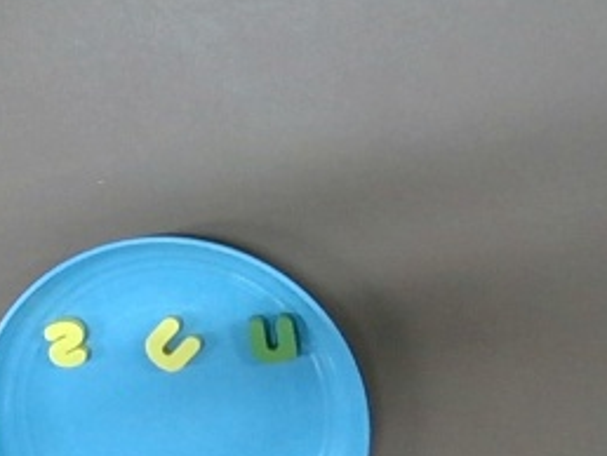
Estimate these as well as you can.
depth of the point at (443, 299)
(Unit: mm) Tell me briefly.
The distance from the camera to the point at (443, 299) is 461 mm.
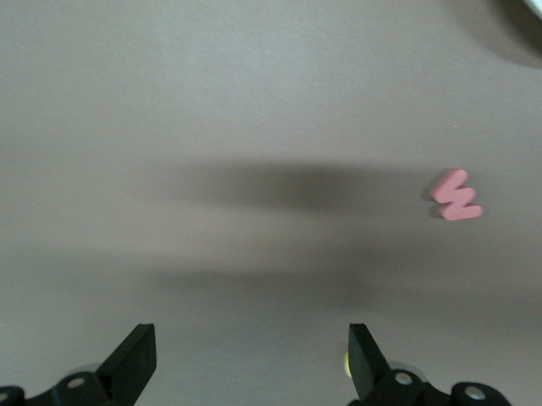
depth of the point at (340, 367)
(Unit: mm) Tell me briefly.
The distance from the camera to the point at (340, 367) is 261 mm.
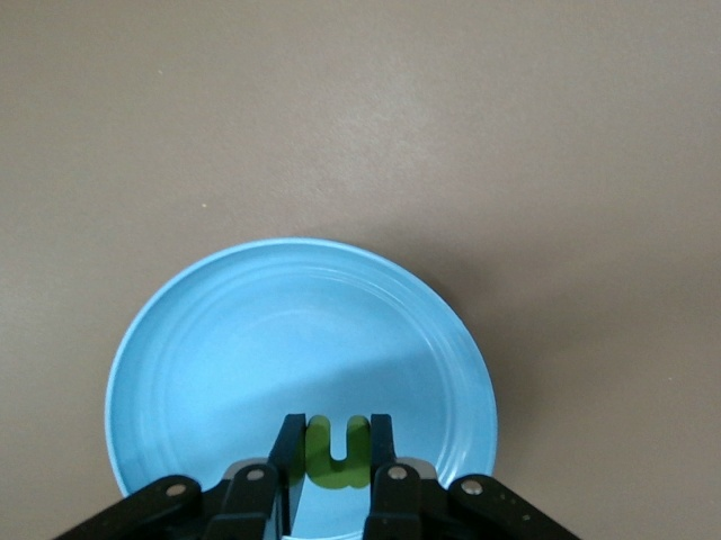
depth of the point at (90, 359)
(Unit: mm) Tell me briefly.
The distance from the camera to the point at (90, 359) is 243 mm.
